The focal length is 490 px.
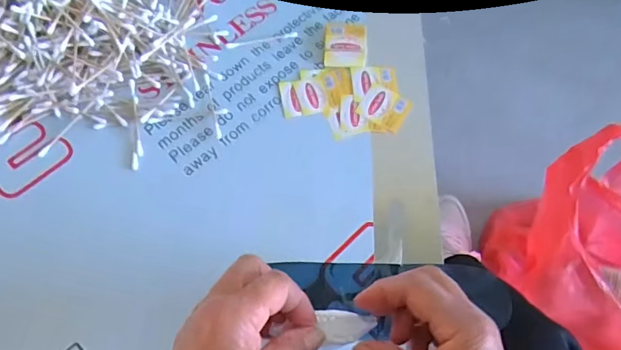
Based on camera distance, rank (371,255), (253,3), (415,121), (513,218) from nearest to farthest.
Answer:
(371,255) → (415,121) → (253,3) → (513,218)

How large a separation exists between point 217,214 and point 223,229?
15 millimetres

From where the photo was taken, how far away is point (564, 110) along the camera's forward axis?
3.407 feet

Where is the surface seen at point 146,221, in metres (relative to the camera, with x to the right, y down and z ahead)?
(-0.140, 0.040, 0.420)

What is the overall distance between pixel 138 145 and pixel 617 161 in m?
0.637

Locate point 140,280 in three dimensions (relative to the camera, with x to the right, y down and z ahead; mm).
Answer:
(-140, 87, 404)

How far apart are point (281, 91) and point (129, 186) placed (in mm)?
164

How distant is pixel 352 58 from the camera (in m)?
0.478

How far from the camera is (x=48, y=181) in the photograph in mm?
432

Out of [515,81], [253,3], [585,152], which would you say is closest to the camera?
[253,3]

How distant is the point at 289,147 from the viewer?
448 millimetres

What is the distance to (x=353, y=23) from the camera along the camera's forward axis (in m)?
0.499

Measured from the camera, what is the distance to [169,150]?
0.441 m

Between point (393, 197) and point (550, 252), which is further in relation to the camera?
point (550, 252)

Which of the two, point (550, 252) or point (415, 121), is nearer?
point (415, 121)

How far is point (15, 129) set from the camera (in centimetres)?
44.1

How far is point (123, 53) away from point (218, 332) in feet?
0.982

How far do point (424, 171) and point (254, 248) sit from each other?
0.538ft

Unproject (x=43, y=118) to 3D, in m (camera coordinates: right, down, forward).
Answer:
(-0.244, -0.052, 0.447)

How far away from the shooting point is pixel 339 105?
0.461m

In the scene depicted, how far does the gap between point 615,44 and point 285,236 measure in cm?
109.9

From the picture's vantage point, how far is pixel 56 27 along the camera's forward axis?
0.435 m

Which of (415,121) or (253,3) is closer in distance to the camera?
(415,121)
